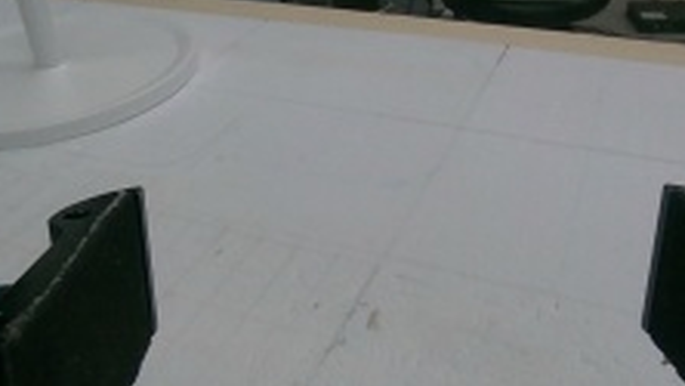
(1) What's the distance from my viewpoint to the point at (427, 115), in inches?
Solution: The depth is 16.0in.
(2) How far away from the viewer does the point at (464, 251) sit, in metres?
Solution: 0.300m or so.
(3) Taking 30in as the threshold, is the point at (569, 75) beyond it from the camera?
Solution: no
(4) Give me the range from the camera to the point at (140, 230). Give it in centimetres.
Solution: Its depth is about 9.8cm.
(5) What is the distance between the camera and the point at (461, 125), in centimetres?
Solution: I'd estimate 39.6cm.
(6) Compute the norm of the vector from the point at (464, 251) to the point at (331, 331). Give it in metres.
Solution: That's roughly 0.075m.
